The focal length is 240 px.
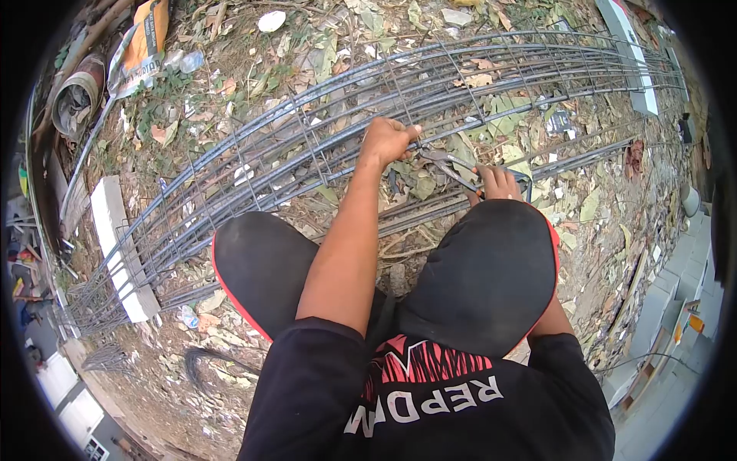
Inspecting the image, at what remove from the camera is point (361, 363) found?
0.714ft

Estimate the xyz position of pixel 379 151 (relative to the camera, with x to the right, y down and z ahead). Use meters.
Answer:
(0.015, -0.116, 0.340)

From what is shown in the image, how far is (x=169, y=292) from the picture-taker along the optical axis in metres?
0.65

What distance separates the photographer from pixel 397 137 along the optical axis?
0.35m

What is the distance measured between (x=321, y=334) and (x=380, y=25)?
67.4cm

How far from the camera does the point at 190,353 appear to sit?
0.72 m

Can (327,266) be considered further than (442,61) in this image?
No

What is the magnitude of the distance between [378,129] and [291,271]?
0.836ft

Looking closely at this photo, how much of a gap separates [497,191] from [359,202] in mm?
226

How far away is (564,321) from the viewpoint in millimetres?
271

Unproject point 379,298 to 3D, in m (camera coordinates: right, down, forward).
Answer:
(0.017, 0.122, 0.407)

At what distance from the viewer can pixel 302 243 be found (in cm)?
29.3

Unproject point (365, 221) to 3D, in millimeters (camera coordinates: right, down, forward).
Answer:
(-5, -10, 297)

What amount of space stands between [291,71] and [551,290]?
0.67m

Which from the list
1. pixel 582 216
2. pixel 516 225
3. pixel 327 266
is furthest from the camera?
pixel 582 216

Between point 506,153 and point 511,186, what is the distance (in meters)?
0.21

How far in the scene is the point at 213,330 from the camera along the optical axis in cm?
67.0

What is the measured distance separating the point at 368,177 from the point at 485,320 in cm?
23.4

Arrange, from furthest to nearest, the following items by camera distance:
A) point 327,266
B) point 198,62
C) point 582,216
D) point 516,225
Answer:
point 582,216 > point 198,62 > point 327,266 > point 516,225

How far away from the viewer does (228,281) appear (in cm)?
23.2

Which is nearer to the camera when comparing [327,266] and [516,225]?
[516,225]

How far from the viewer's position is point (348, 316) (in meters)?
0.24
